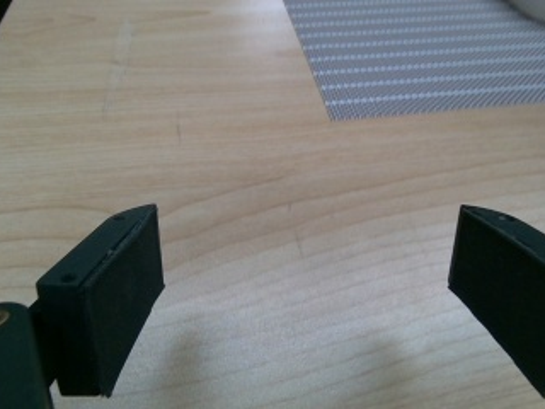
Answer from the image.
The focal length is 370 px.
<question>what is distance of the point at <278, 147> to the camera</question>
<answer>about 16.7 cm</answer>
<question>Please report the distance between the lens and the grey striped mat at <467, 51>.</question>
<answer>about 21.7 cm</answer>
<question>The point at <321, 312> — depth?</question>
<answer>about 12.3 cm</answer>
<question>farther from camera: the point at <222, 62> or the point at <179, 159>?</question>
<answer>the point at <222, 62></answer>
<question>what depth is the point at <275, 287> at</question>
<answer>about 12.8 cm</answer>
<question>the point at <544, 380> or the point at <334, 200> nearer to camera</question>
<answer>the point at <544, 380></answer>
